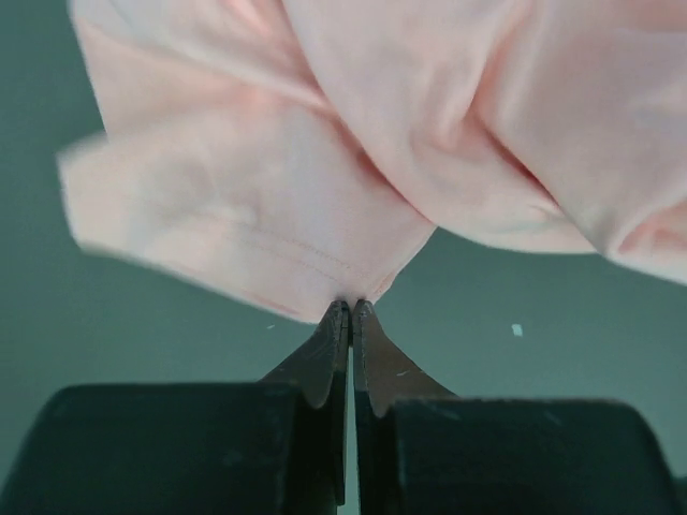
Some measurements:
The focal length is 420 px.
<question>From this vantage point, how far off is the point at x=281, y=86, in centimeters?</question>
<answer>17.1 centimeters</answer>
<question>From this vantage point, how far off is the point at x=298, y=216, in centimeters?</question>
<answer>17.0 centimeters</answer>
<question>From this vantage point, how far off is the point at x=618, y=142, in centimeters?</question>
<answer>15.6 centimeters</answer>
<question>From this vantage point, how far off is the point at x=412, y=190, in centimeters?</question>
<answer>17.0 centimeters</answer>
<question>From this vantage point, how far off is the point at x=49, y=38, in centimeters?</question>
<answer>21.1 centimeters</answer>
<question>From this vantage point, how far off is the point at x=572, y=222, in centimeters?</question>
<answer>16.8 centimeters</answer>
